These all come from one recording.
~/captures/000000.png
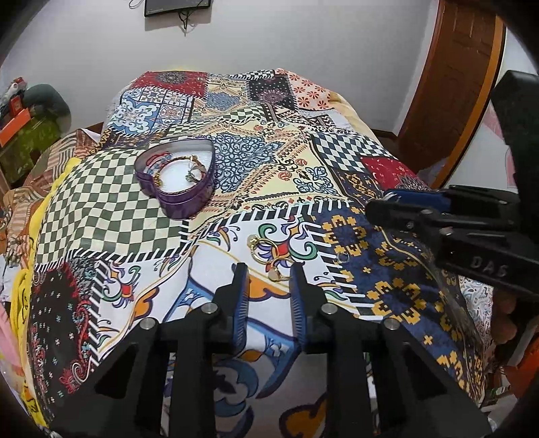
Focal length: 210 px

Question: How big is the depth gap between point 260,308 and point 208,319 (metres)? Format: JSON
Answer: {"result_m": 0.043}

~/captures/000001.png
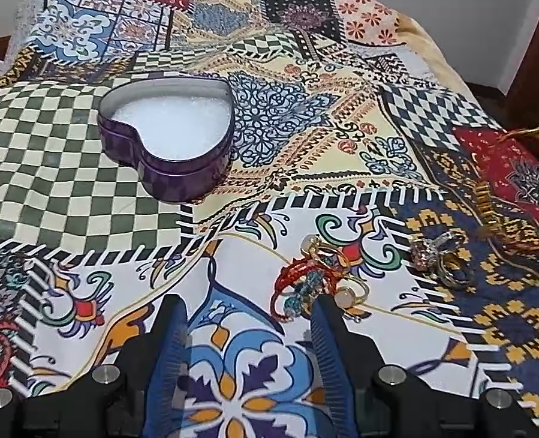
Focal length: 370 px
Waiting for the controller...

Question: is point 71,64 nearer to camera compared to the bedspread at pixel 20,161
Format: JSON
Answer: {"result": false}

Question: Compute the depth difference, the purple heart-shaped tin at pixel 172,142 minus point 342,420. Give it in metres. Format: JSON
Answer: {"result_m": 0.157}

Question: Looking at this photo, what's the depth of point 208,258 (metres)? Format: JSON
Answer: {"result_m": 0.178}

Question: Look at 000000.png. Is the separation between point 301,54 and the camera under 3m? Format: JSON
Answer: {"result": true}

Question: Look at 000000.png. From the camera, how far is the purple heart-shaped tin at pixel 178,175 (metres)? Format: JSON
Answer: {"result_m": 0.209}

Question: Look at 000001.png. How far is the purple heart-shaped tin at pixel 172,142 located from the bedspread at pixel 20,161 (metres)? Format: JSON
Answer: {"result_m": 0.116}

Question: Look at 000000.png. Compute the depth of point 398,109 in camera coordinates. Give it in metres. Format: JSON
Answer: {"result_m": 1.642}

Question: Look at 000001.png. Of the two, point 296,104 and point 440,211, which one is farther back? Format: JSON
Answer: {"result": "point 296,104"}

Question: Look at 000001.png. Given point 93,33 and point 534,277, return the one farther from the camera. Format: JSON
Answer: {"result": "point 93,33"}

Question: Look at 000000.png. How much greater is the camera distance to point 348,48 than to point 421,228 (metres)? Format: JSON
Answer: {"result_m": 1.010}

